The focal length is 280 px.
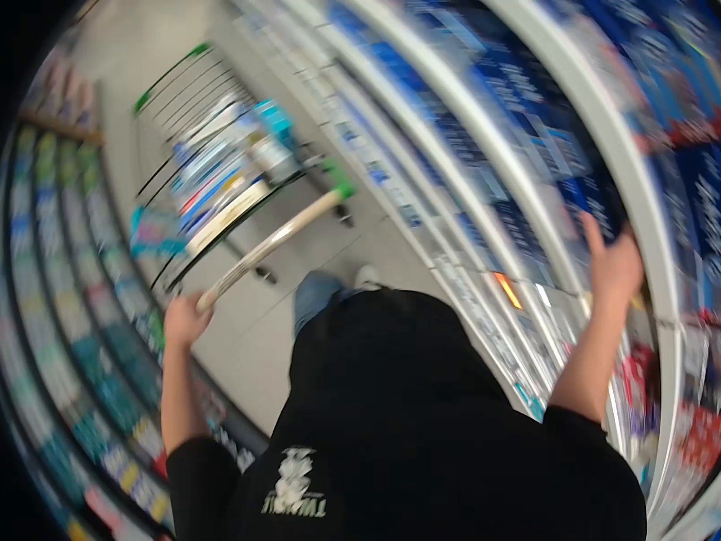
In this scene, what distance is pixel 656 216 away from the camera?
159 mm

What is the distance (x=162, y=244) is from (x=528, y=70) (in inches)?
31.59

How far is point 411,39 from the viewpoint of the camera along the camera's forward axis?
1.125ft

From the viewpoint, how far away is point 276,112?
1.663 ft

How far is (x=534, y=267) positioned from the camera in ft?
1.79

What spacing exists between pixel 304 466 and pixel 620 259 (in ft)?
1.37

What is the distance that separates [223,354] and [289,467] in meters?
1.39

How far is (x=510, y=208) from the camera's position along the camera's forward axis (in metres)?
0.50

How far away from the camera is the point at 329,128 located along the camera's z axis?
122.3 centimetres

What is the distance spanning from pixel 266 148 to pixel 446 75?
1.293 ft

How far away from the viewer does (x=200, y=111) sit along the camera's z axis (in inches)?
34.59

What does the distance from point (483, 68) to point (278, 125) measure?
16.04 inches

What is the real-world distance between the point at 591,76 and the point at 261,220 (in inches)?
51.60

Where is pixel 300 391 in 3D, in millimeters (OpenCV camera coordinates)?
(-135, 250, 535)

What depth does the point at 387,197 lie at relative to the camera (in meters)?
1.18

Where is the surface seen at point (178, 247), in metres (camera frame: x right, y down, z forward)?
(-0.453, -0.059, 0.570)

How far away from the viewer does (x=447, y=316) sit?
1.641 ft

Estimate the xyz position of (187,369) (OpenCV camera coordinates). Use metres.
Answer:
(-0.326, 0.172, 0.412)
